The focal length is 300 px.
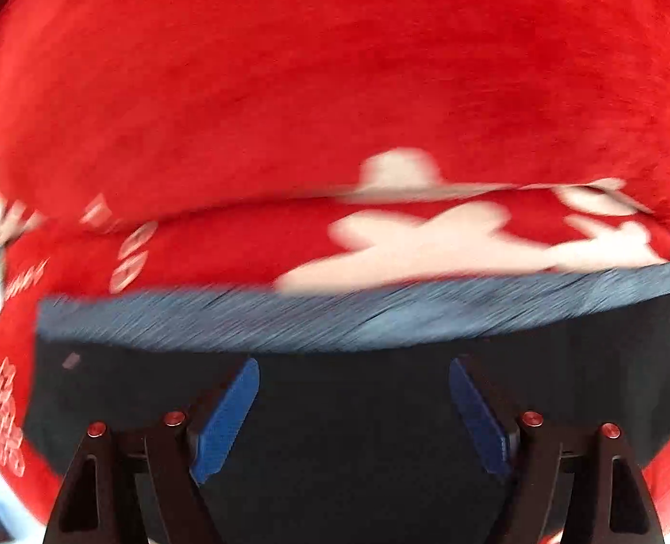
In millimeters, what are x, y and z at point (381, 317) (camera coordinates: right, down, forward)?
(27, 27, 174)

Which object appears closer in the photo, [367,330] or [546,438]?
[546,438]

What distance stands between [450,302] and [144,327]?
21.9 cm

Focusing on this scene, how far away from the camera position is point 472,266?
0.576 ft

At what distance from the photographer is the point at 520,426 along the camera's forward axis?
64 mm

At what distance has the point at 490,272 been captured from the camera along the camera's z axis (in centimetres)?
17.3

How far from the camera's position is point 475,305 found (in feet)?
0.55

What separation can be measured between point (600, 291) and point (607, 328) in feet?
0.10

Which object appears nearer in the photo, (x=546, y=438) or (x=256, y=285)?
(x=546, y=438)

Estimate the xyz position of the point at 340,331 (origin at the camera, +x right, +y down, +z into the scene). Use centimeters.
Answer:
(0.3, 3.5, 17.5)

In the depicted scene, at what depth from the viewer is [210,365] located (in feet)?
0.57

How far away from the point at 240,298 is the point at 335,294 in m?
0.06

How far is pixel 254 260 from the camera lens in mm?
197

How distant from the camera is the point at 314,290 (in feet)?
0.61

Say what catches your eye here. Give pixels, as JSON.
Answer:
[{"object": "ribbed blue-grey band", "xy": [375, 311]}, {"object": "dark pants", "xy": [351, 407]}, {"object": "red blanket", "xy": [303, 70]}]

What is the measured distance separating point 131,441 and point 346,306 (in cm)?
13.7

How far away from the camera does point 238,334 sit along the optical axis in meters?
0.18
